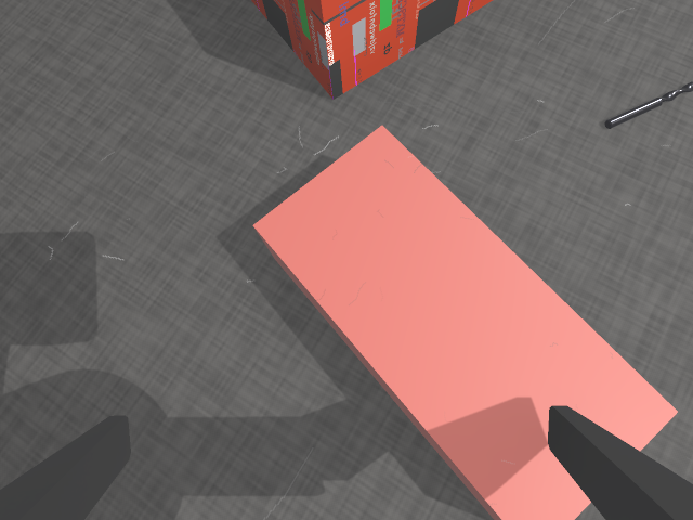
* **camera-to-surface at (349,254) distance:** 146 millimetres
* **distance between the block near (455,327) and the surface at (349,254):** 39 millimetres
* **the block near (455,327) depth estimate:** 138 millimetres
